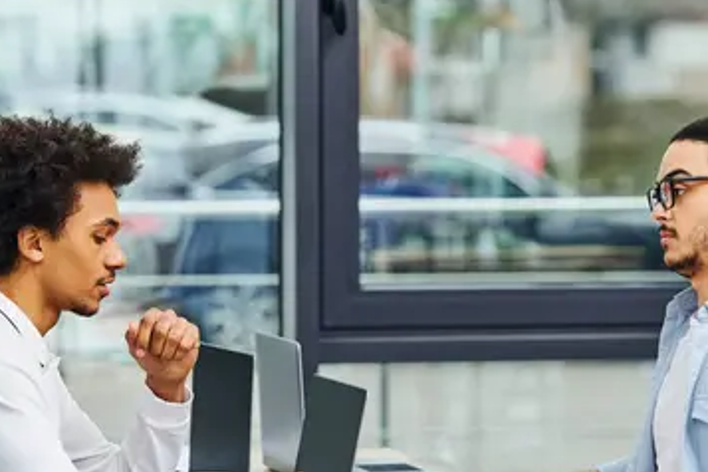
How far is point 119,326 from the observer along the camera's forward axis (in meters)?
6.76

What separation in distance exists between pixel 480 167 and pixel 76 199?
275 centimetres

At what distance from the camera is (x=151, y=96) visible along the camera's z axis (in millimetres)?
6770

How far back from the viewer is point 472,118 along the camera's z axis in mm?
6867

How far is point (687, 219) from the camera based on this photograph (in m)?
4.85

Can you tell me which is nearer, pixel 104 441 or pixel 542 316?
pixel 104 441

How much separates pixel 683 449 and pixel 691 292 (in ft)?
1.16

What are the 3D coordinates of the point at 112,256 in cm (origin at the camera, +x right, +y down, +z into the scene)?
(-34, 3, 425)

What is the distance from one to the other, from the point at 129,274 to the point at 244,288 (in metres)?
0.26

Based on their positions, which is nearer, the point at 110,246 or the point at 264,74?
the point at 110,246

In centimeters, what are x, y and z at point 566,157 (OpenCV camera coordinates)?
(49, -18, 690)

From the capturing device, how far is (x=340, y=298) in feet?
22.1

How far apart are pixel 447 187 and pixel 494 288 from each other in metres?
0.26

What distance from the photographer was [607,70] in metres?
6.91

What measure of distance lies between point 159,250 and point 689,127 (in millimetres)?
2087

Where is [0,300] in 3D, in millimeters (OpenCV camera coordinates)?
(-484, 88, 4104)

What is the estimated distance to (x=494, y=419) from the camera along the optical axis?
6.86 metres

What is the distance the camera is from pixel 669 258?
4.89m

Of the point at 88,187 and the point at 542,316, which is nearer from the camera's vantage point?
the point at 88,187

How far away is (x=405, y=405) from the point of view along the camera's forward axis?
6.81 m

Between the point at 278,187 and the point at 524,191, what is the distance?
0.57 meters
